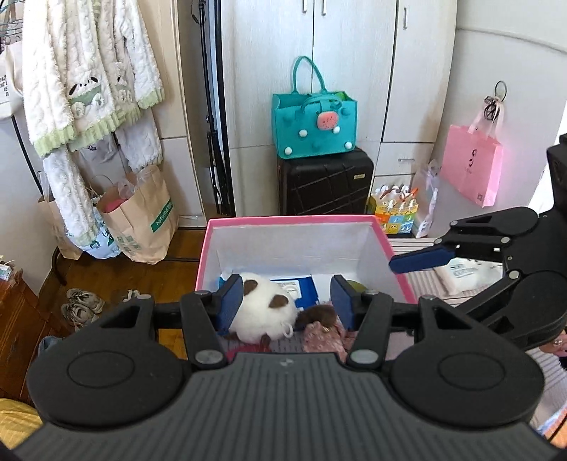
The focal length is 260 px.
Which one is more distant from the lens: the pink bag at pixel [471, 170] or the pink box at pixel [294, 221]? Tell me briefly.
It would be the pink bag.
Depth reading at the brown paper bag at pixel [142, 223]? Tell me briefly.
Looks like 90.0 cm.
Range to the black suitcase at pixel [324, 184]? Tell me briefly.
I'd say 94.5 cm.
Measure how far the teal bag at pixel [314, 126] and the pink bag at pixel [471, 170] are from each other. Tell me briefly.
My estimate is 66.0 cm.
What is the distance between the camera and the point at [185, 198]? Tell me briefly.
It's 126.1 cm away.
How far is it from the black suitcase at pixel [324, 184] over to the pink box at pixel [294, 221]? Tell me briefly.
Close to 66.1 cm.
Next, the distance between the brown paper bag at pixel [142, 223] and the point at [107, 305]. Tell me briefly.
46.6 cm
Please compare the teal bag at pixel [314, 126] and the point at [388, 155] and say which is nearer to the camera. Tell me briefly.
The teal bag at pixel [314, 126], by the look of it.
